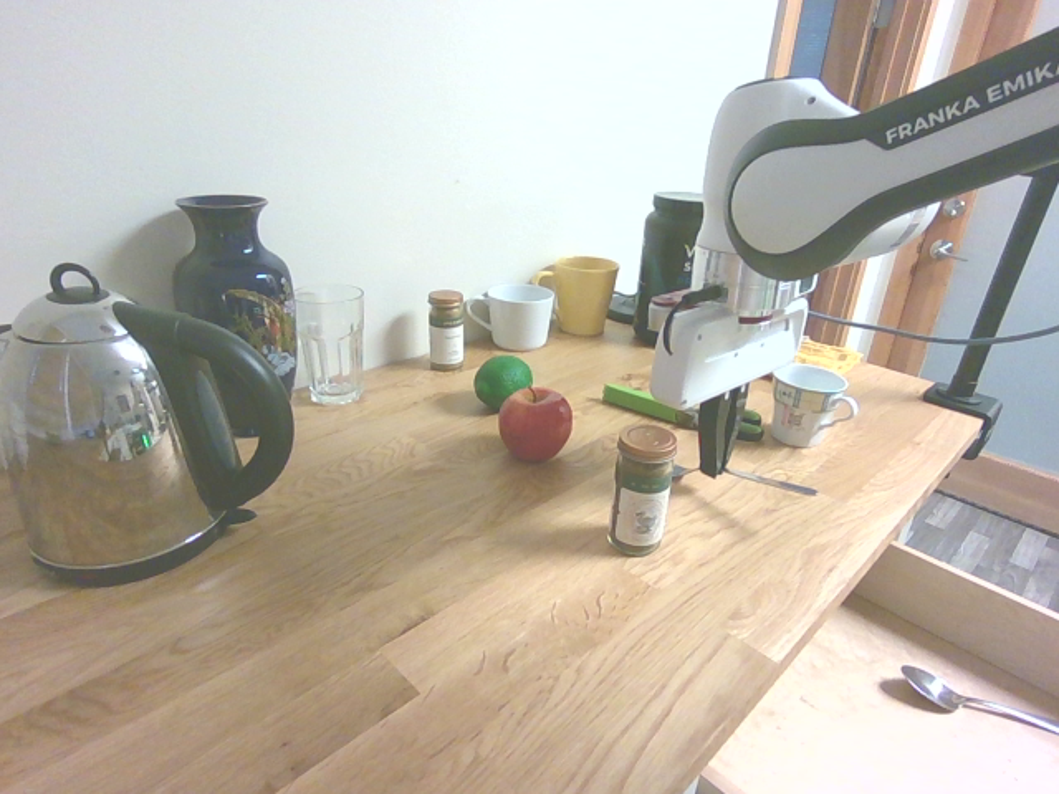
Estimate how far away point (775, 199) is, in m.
0.401
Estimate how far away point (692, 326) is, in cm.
52.1
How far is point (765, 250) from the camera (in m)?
0.419
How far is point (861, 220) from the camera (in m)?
0.382
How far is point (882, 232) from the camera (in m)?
0.425
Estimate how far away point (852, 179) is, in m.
0.376
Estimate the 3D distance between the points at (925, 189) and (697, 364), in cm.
21.6
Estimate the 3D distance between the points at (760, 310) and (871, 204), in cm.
18.7
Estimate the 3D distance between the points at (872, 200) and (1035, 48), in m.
0.094
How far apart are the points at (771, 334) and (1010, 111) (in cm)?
29.5
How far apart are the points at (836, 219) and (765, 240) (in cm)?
4.4
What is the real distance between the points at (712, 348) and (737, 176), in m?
0.165
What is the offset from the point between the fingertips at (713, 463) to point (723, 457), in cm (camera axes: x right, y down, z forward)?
0.6, -0.8, -1.5
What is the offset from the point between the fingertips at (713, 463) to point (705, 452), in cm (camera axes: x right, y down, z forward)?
-1.1, -1.2, -0.9
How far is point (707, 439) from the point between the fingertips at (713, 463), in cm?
3.4
